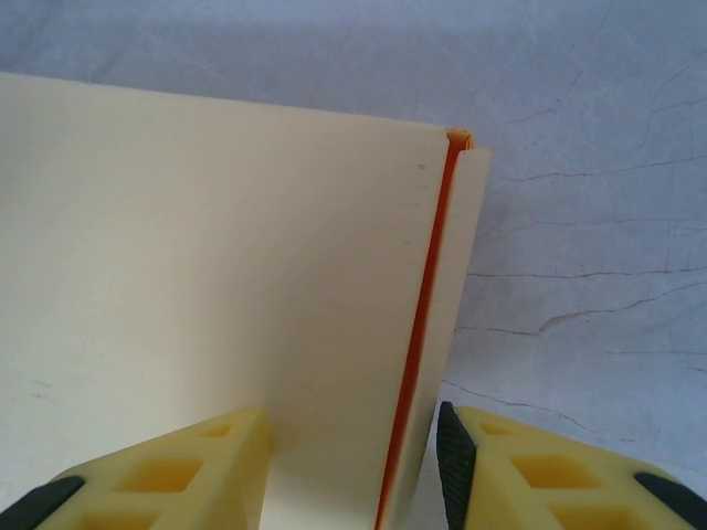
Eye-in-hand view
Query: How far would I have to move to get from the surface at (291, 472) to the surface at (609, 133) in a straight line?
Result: 11.2 centimeters
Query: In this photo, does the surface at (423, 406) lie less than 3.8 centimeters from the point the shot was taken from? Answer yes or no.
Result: no
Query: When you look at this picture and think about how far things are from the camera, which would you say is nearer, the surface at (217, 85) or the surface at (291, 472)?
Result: the surface at (291, 472)
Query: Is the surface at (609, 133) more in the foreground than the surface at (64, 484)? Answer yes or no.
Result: no
